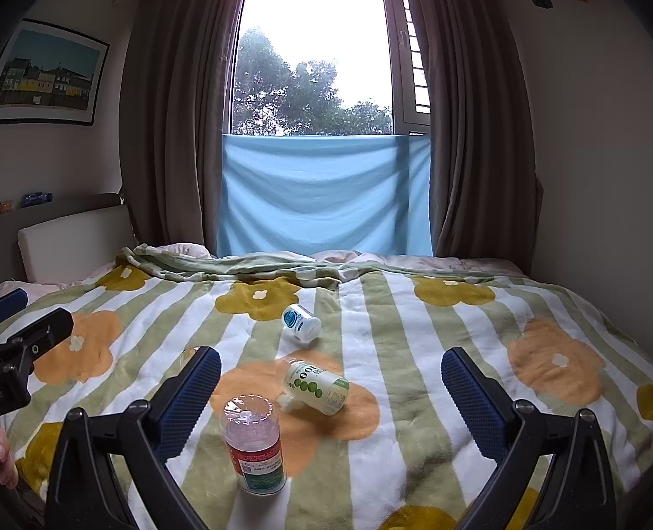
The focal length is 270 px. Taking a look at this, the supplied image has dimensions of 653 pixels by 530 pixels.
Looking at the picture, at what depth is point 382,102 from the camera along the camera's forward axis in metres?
1.175

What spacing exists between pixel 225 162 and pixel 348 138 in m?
0.625

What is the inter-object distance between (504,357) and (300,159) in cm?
116.1

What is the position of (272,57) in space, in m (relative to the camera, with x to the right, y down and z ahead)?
(-0.290, -1.126, 1.088)

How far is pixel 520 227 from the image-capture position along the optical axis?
3.443 feet

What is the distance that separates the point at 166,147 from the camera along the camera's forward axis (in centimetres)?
96.9

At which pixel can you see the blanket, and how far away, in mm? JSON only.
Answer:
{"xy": [415, 334], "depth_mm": 549}

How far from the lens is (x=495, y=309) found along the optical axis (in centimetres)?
55.7

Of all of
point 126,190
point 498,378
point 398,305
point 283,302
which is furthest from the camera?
point 126,190

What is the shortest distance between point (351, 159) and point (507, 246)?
89.1cm

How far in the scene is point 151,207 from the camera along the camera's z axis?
1099 mm

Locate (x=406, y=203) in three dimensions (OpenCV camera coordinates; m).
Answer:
(0.398, -0.309, 1.270)

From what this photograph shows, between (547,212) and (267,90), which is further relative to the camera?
(267,90)

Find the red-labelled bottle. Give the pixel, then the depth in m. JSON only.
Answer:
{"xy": [254, 444], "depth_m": 0.209}

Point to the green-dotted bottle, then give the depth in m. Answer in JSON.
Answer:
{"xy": [318, 385], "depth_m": 0.348}

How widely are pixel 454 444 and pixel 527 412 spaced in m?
0.309

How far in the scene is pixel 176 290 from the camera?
2.472 feet

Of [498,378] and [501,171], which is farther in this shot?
[501,171]

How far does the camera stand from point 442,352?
1.606ft

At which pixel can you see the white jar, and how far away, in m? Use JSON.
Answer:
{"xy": [302, 322], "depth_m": 0.550}

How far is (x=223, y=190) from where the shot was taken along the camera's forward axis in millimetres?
1248

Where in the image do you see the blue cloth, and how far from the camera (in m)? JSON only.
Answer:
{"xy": [325, 192], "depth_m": 1.257}
